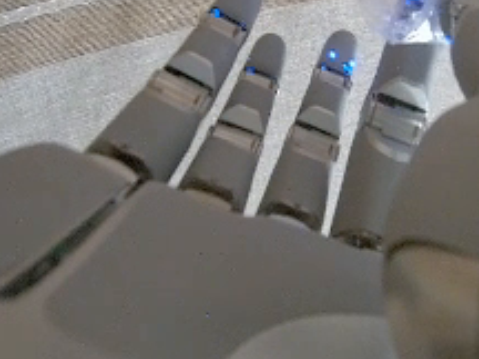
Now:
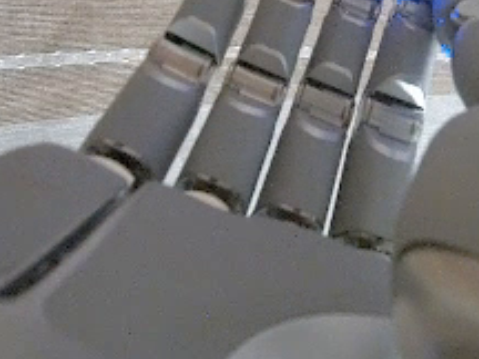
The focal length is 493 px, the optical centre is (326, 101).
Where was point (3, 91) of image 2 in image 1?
out of view
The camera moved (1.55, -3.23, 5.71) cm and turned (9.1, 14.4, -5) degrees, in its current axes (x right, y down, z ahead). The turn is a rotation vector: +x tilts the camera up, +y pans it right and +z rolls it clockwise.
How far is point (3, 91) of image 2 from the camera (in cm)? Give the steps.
Match in image 1: out of view, so can't triangulate
Depth ≈ 44.6 cm
